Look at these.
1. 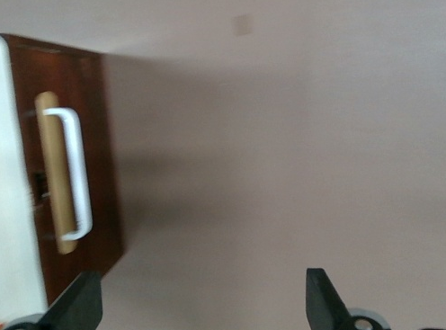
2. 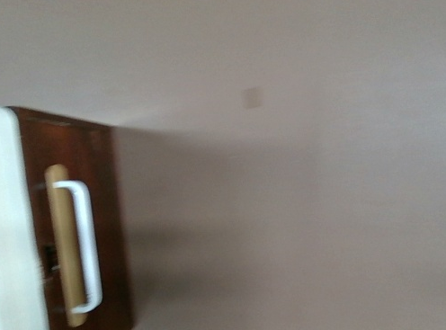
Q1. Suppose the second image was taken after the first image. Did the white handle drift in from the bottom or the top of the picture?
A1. the top

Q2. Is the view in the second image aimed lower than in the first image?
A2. no

